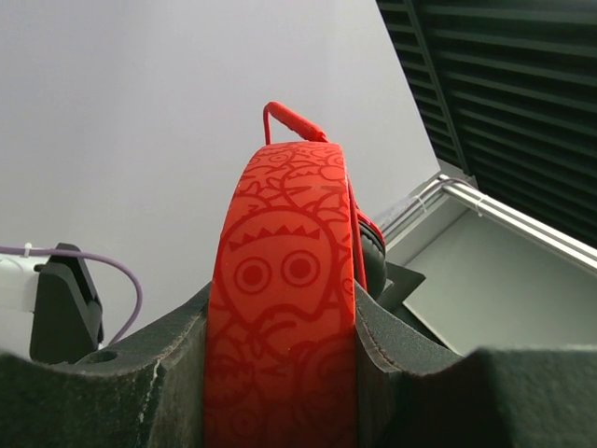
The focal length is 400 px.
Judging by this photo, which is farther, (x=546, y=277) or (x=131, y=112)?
(x=546, y=277)

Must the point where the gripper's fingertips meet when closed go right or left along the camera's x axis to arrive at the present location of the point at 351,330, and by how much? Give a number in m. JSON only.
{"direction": "right", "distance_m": 0.017}

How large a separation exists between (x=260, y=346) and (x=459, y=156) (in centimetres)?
336.4

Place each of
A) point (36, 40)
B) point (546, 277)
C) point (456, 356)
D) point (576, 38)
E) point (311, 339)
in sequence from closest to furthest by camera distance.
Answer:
point (456, 356) → point (311, 339) → point (36, 40) → point (576, 38) → point (546, 277)

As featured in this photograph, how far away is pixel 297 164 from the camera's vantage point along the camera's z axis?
0.406ft

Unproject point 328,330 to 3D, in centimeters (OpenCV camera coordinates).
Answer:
(0.7, 2.5, 9.5)

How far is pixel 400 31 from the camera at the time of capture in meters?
2.672

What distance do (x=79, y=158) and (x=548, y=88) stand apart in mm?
2220

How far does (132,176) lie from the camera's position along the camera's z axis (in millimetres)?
691

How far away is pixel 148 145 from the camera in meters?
0.674

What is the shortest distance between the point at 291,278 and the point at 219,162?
66.1cm

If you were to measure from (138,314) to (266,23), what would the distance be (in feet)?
1.935

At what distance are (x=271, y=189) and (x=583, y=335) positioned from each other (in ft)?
10.029

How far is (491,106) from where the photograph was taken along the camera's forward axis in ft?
8.132

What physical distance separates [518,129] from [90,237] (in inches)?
95.93

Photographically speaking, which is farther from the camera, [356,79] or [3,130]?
[356,79]

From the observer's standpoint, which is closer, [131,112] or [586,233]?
[131,112]

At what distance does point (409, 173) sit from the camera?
3.027 feet

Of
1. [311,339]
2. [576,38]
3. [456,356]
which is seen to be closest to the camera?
[456,356]

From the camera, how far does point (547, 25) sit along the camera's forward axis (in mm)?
1821

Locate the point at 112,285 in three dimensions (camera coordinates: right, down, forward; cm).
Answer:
(-35.6, 11.7, 77.4)

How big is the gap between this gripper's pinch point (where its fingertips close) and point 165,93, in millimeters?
582

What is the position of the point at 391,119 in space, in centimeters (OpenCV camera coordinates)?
(19.1, -21.6, 82.9)

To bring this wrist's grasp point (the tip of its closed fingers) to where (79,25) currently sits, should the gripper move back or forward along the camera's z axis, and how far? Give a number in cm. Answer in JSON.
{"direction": "forward", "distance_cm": 41.6}

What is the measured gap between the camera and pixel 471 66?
2421 mm

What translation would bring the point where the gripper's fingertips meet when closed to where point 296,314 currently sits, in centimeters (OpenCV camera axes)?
(0.5, 0.1, -5.3)

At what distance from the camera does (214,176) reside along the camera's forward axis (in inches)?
29.26
